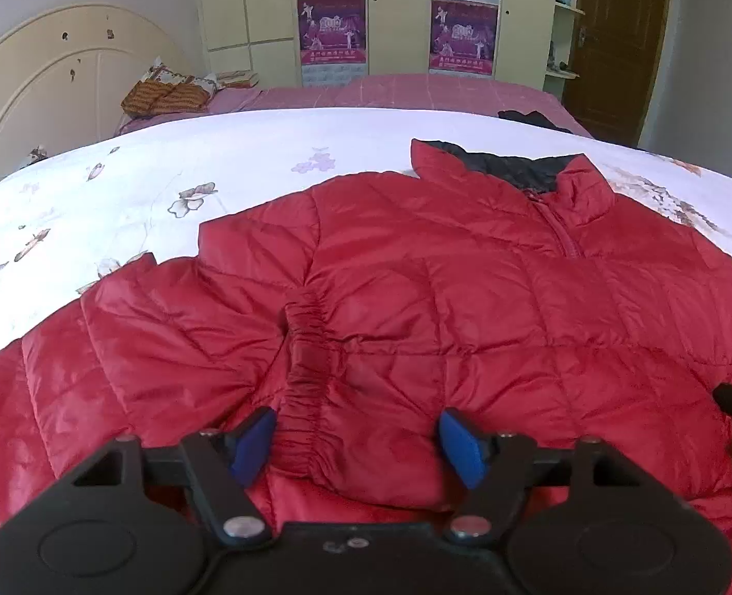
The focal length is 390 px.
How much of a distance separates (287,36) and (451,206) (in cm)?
217.7

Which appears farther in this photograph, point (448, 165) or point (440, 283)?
point (448, 165)

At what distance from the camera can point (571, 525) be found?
53 mm

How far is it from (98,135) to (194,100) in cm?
44.4

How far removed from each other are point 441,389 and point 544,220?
0.539 ft

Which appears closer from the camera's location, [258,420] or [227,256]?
[258,420]

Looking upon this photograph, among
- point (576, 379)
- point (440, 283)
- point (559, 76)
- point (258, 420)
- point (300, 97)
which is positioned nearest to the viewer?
point (258, 420)

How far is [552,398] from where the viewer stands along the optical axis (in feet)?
0.50

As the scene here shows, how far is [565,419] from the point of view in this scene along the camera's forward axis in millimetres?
144

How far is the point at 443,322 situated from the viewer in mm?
183

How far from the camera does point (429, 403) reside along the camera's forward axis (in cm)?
15.1

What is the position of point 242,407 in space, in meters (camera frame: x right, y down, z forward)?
(-0.053, 0.046, 0.152)

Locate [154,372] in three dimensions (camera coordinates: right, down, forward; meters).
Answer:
(-0.098, 0.034, 0.156)

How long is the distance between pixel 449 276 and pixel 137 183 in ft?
1.06

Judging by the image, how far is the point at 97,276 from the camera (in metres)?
0.23

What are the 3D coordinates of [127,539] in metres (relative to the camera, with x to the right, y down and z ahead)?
(-0.041, 0.041, 0.046)

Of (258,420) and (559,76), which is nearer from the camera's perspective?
(258,420)

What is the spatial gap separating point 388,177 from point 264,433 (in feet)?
0.67

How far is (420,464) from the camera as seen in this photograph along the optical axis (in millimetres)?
132

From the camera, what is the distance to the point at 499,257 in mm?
216

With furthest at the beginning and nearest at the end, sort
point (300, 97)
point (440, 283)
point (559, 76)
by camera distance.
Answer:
point (559, 76)
point (300, 97)
point (440, 283)

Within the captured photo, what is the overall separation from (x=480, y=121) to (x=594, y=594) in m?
0.48

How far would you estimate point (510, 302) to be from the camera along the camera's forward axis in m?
0.19
